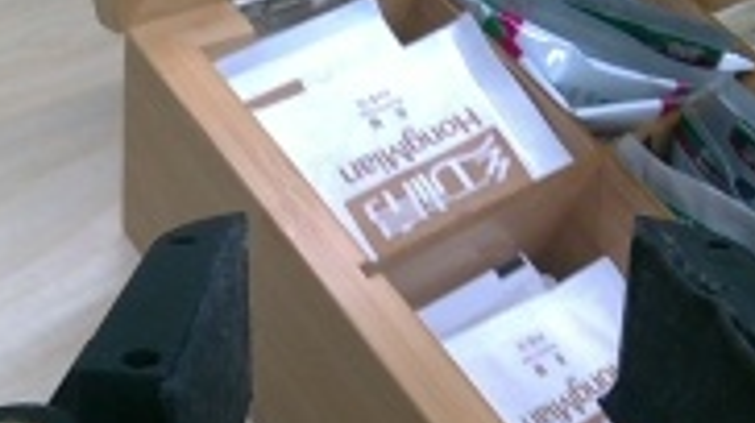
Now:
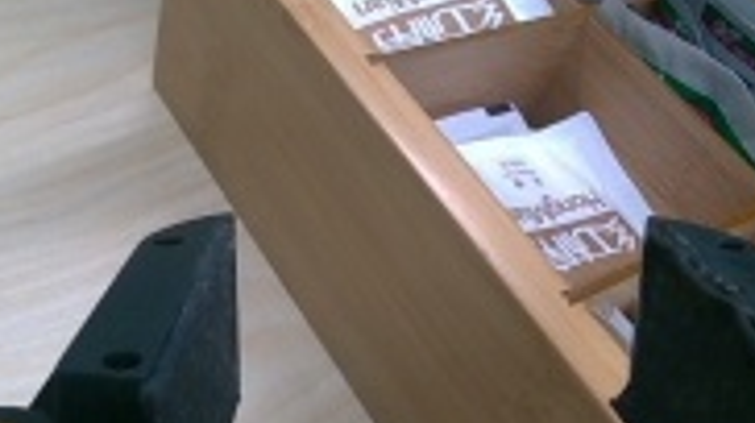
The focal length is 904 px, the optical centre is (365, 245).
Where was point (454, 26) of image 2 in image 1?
[455, 184]
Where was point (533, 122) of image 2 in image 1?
[549, 273]
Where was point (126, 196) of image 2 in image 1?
hidden
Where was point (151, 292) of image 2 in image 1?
on the gripper
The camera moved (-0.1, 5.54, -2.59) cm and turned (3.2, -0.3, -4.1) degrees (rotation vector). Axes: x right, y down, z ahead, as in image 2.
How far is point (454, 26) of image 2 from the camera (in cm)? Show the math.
Same point in image 1: (455, 184)
Lens distortion: small
Without the rotation = (455, 184) rotated by (-3.2, 0.3, 4.1) degrees = (462, 241)
Shift in y = 241 - 26 = 215 px
Pixels from centre = 241 - 245 = -4 px
Depth = (focal length * move down - pixels from centre * move ahead) / shift = (904 * 5.54 - (-4) * (-2.59)) / 215 = (5008.16 - 10.36) / 215 = 4997.8 / 215 = 23.2 cm
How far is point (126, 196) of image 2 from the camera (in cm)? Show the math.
Same point in image 1: hidden, so can't triangulate
Estimated depth: about 25.4 cm
